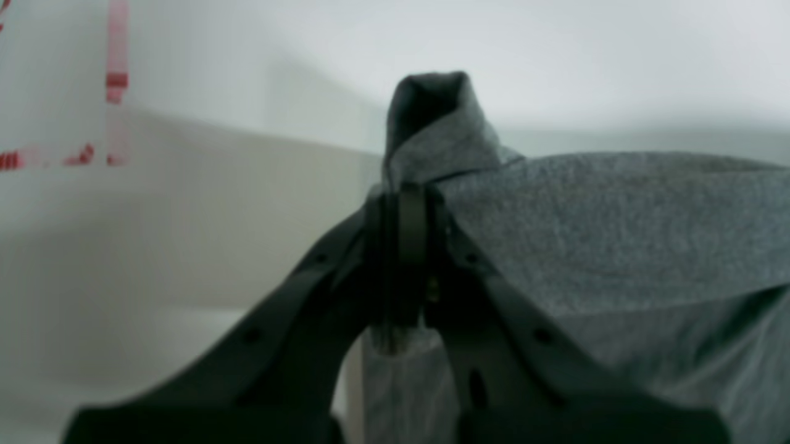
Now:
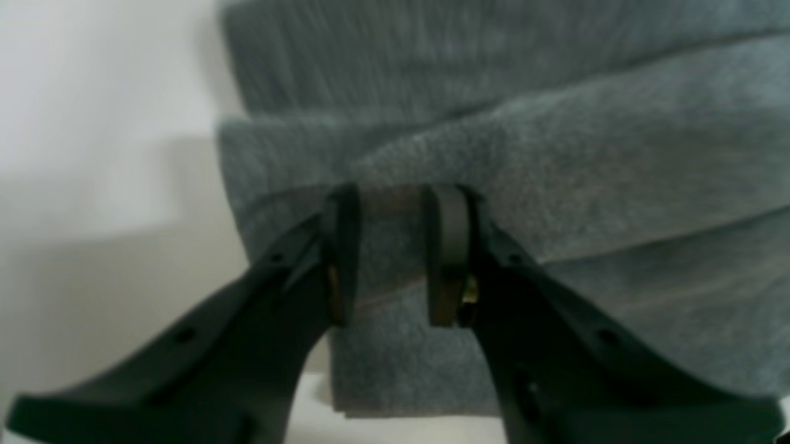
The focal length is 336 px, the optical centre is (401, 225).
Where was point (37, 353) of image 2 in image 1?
out of view
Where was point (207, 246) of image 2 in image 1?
out of view
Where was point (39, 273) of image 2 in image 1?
out of view
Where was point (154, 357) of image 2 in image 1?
on the gripper
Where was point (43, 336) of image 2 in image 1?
out of view
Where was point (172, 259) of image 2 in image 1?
out of view
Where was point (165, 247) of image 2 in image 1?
out of view
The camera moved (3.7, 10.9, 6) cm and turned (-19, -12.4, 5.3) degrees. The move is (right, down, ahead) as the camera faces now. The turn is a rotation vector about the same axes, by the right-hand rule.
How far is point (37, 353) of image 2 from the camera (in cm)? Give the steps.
In image 1: out of view, so can't triangulate
Depth ≈ 17.5 cm
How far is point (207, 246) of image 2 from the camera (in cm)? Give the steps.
In image 1: out of view, so can't triangulate
Depth ≈ 14.8 cm
